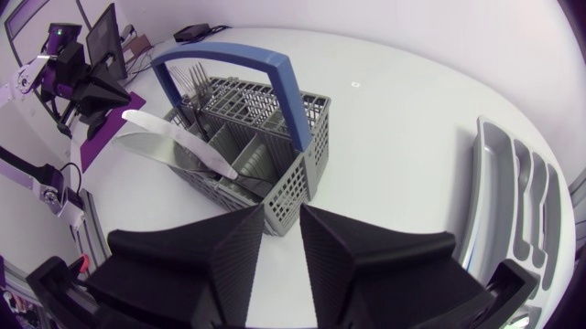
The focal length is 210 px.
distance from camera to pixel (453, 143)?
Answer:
It's 0.29 metres away.
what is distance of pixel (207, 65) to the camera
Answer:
That's 0.64 metres.
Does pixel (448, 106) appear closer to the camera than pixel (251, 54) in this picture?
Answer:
no
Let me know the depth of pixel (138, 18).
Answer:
Pixel (138, 18) sits about 1.36 metres away.
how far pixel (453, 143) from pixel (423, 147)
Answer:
It comes to 0.07 metres.
